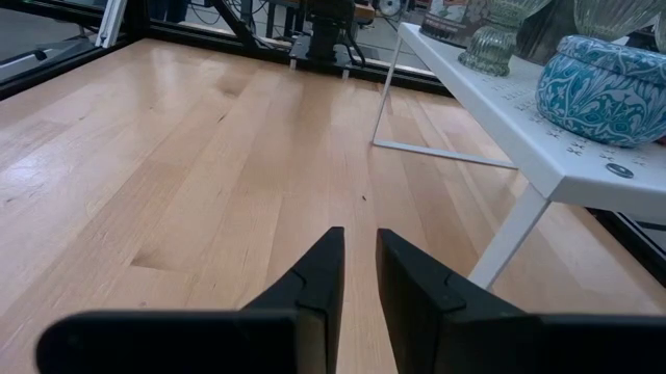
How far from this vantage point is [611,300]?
301 mm

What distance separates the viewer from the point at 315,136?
0.45m

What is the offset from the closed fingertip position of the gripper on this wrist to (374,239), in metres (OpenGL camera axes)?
(0.028, -0.030, -0.198)

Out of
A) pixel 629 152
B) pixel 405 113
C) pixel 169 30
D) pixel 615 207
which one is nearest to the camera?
pixel 615 207

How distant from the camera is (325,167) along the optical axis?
39.1 cm

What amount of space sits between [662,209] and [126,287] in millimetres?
287

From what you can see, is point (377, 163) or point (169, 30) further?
point (169, 30)

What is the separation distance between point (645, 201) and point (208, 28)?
77.2 cm

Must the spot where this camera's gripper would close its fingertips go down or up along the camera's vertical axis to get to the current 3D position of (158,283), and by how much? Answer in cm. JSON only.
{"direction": "down", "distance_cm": 4.7}

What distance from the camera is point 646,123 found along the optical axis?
0.488 ft

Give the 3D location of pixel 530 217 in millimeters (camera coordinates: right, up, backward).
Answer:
(82, -13, -139)

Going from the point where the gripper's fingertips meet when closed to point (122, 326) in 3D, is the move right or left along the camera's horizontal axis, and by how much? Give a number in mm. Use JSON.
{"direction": "left", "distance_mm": 32}

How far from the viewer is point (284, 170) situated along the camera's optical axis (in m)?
0.37

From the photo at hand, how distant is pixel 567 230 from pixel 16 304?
1.620 ft

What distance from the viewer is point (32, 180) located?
28.5cm

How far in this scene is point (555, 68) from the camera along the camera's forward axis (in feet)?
0.54

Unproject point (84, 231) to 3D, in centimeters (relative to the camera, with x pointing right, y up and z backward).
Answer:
(-18.6, -3.4, -25.2)

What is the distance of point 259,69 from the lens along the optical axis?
0.62 m

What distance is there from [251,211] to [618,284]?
35.7 cm

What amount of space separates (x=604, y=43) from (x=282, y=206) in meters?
0.25

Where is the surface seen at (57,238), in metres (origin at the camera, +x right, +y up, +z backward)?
(-0.199, -0.038, -0.242)

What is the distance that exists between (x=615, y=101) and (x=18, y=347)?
321mm

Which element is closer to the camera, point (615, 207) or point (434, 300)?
point (434, 300)

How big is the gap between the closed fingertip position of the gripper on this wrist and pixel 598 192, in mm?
95

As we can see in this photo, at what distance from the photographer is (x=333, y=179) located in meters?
0.37

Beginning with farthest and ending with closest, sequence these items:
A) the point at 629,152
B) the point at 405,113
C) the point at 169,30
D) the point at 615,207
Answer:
the point at 169,30 → the point at 405,113 → the point at 629,152 → the point at 615,207

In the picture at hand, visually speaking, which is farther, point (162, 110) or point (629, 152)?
point (162, 110)
